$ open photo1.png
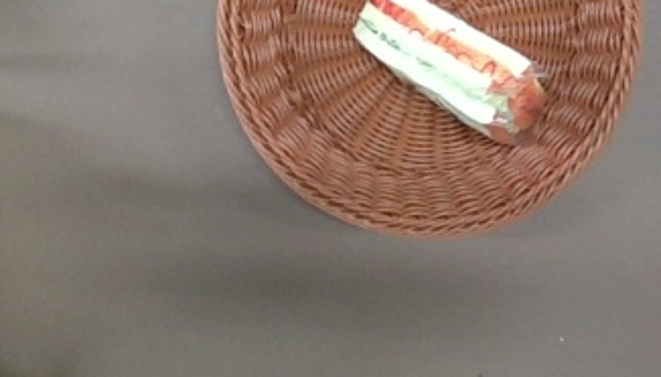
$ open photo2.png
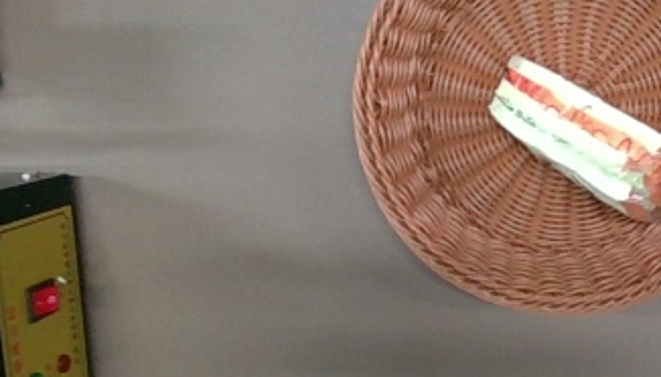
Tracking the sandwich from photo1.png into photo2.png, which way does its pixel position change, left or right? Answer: right
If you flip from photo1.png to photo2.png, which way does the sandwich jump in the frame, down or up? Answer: down
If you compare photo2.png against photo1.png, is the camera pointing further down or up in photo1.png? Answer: down
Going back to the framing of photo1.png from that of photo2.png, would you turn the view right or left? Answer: right
